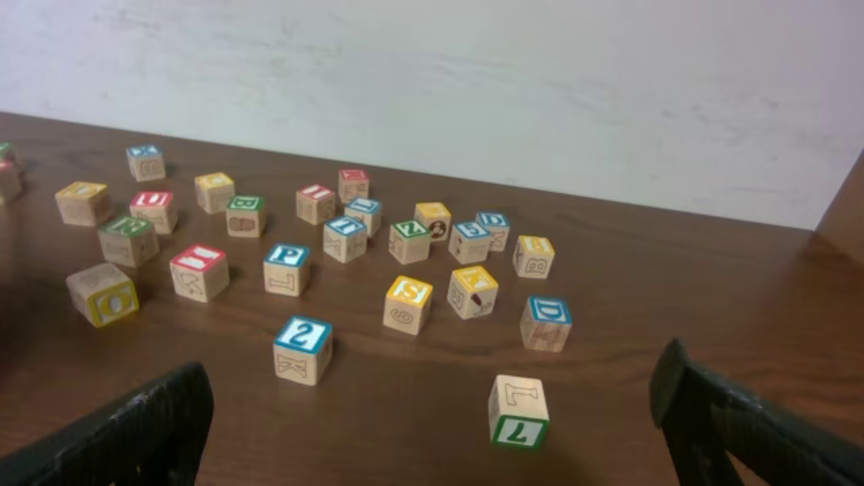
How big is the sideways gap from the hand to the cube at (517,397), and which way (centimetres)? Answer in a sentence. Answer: The left-right offset of the cube at (517,397) with respect to the end effector is 5.4 cm to the right.
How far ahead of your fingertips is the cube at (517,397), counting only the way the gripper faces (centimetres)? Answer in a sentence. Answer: The approach-axis offset between the TCP and the cube at (517,397) is 13.2 cm.
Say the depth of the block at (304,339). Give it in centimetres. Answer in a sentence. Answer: The distance from the camera to the block at (304,339) is 28.3 cm.
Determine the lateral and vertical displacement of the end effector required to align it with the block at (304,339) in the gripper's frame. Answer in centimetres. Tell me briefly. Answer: Shift 8.1 cm to the left and 10.5 cm down.
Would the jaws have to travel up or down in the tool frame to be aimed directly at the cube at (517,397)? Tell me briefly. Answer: The gripper should go down.
